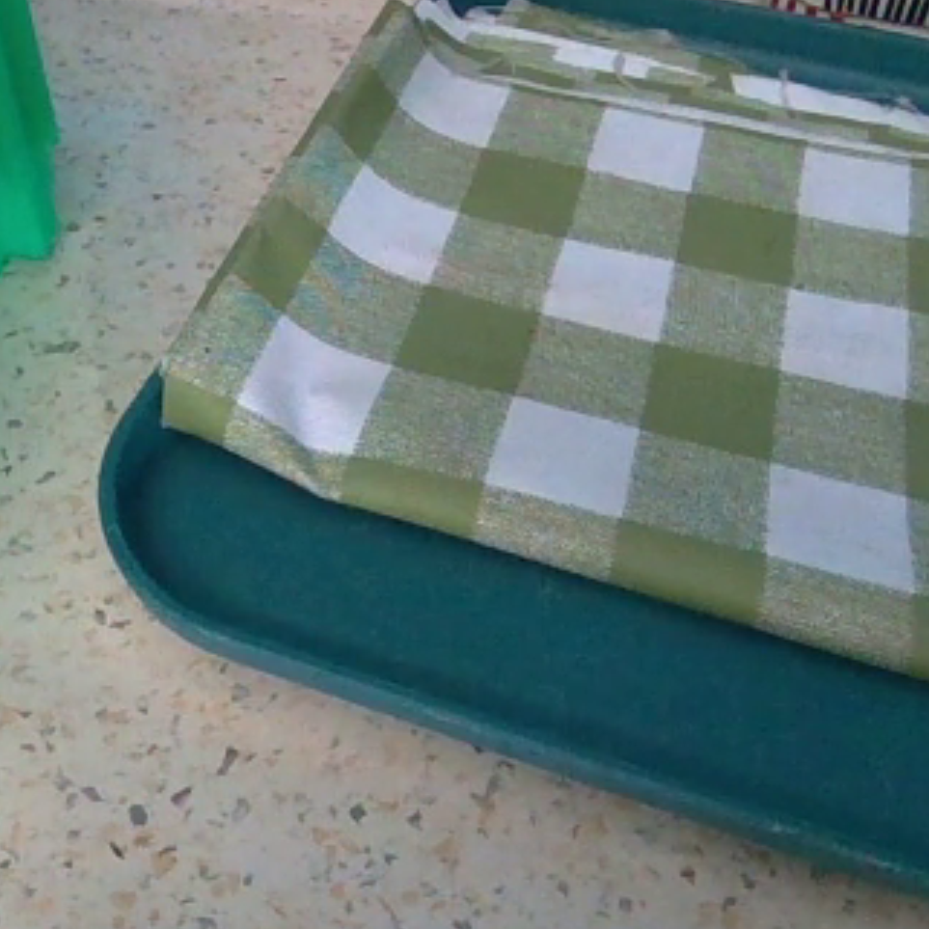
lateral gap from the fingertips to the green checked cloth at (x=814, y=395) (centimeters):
right by 8.0
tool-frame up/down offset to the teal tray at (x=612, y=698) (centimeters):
down by 4.4
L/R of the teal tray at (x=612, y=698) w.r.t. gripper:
right
